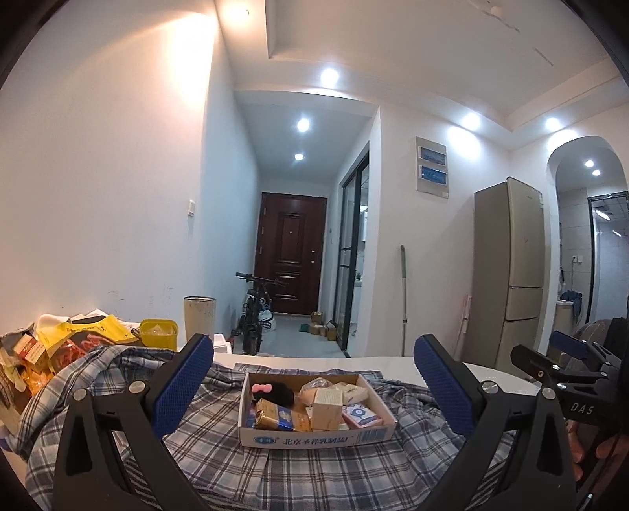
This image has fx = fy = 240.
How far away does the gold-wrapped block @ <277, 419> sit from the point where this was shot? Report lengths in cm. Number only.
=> 29.1
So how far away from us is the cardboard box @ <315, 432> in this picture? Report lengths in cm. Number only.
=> 27.6
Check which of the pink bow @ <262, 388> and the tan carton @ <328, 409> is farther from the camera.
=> pink bow
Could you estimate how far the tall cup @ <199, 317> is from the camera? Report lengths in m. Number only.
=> 0.502
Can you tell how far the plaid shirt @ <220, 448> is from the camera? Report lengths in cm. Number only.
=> 25.0
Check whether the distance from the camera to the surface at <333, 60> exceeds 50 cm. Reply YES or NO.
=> YES
